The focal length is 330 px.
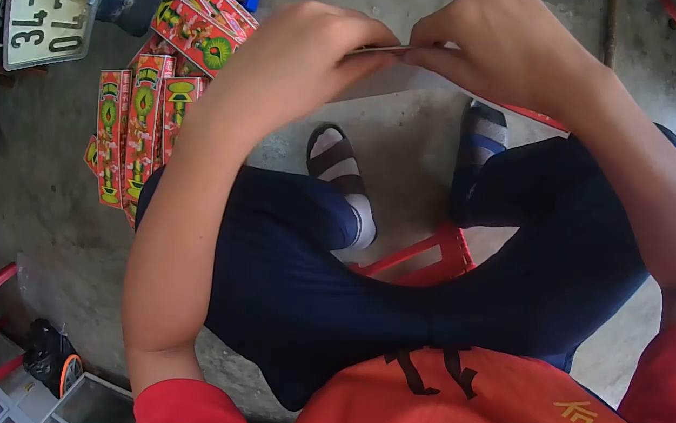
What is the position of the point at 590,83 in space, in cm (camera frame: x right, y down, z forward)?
(14.9, -7.6, 14.6)

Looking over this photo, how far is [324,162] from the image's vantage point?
2.268 feet

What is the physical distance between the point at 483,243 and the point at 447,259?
0.156 metres

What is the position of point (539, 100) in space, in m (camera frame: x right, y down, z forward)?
(0.125, -0.069, 0.172)

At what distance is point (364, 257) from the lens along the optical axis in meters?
0.755

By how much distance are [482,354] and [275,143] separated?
592mm

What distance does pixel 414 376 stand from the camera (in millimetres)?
292

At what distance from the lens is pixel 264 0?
619 millimetres

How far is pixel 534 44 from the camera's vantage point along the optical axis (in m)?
0.155

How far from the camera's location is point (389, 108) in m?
0.658

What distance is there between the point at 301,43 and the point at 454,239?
0.537 m

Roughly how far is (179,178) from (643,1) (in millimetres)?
1042

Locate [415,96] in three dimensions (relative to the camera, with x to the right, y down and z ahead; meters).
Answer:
(0.155, -0.234, 0.637)

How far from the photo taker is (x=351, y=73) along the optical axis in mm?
223

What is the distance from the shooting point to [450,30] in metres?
0.176

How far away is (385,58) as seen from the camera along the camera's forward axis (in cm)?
23.9

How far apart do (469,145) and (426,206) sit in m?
0.173
